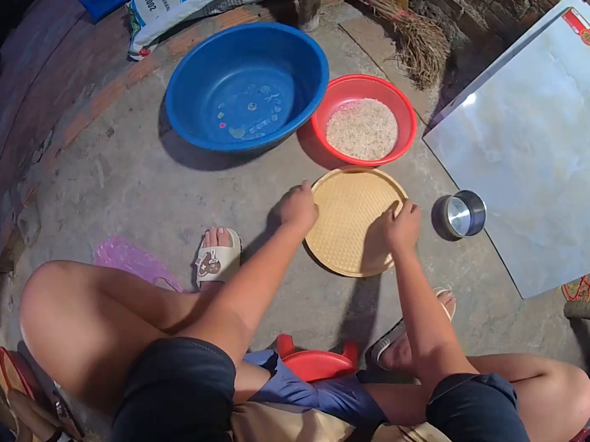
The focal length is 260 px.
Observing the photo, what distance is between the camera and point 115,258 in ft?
2.020

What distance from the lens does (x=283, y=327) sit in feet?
2.009

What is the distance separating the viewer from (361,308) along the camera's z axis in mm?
600

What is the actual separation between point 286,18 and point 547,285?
123.1 centimetres

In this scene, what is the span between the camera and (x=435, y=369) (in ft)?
0.959

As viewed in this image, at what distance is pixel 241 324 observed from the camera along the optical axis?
1.098 ft

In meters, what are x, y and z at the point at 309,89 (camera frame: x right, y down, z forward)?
(0.028, -0.342, 0.628)

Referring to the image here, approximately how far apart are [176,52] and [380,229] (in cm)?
81.5

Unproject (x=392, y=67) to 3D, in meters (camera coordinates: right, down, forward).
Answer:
(0.287, -0.482, 0.674)

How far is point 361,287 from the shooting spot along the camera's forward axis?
606 millimetres

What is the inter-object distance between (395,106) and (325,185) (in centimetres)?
31.2

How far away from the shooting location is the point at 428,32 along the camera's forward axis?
0.579 meters

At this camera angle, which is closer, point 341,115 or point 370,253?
point 370,253

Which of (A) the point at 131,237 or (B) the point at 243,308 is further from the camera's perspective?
(A) the point at 131,237

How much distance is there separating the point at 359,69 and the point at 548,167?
1.992ft

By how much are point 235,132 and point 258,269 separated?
432 millimetres

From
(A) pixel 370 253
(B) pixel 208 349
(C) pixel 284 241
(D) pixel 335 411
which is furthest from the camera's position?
(A) pixel 370 253

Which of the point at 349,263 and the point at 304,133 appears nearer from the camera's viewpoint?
the point at 349,263

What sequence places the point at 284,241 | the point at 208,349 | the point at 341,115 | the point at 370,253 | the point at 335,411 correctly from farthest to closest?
1. the point at 341,115
2. the point at 370,253
3. the point at 284,241
4. the point at 335,411
5. the point at 208,349

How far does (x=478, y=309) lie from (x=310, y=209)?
541 mm

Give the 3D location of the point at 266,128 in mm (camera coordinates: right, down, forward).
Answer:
(-81, -247, 679)

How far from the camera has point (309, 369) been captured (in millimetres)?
450

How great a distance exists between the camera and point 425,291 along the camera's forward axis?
0.384 meters
